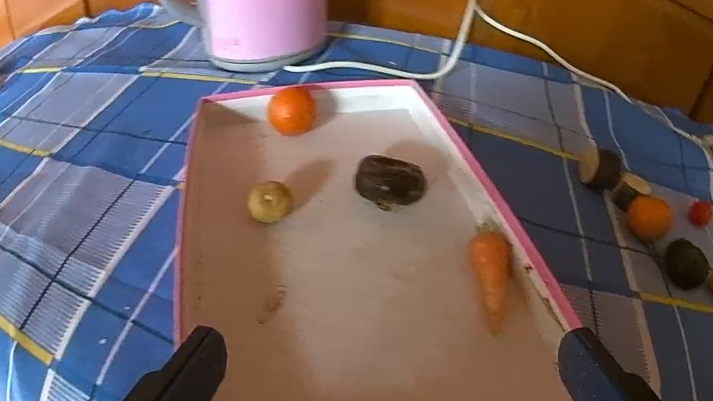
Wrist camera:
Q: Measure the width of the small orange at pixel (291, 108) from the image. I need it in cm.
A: 3.8 centimetres
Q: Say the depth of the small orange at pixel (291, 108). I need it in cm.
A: 29.0 centimetres
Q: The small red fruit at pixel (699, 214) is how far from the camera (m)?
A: 0.309 metres
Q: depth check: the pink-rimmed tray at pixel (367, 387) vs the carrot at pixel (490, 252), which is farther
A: The carrot
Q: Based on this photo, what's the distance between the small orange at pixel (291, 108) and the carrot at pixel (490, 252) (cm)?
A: 17.9 centimetres
